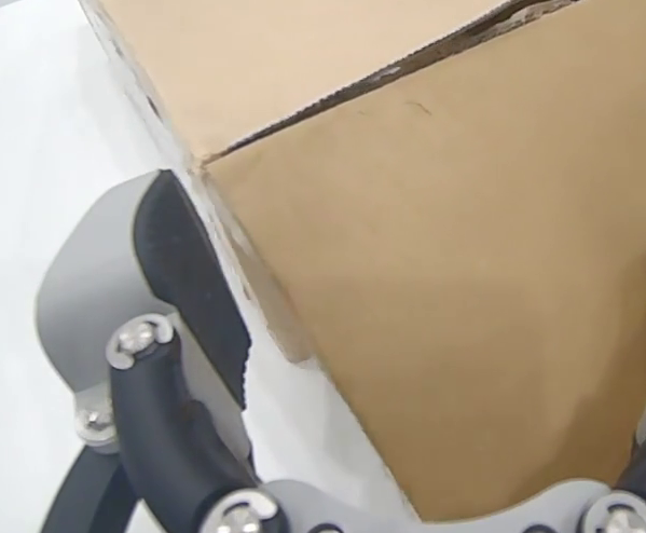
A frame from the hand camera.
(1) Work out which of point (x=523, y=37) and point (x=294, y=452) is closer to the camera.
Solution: Point (x=523, y=37)
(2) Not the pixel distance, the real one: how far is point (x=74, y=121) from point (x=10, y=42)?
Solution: About 11.1cm
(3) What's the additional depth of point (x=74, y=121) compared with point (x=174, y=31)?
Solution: About 20.7cm
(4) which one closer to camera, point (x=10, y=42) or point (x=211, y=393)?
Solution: Point (x=211, y=393)
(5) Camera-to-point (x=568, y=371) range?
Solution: About 11.6cm
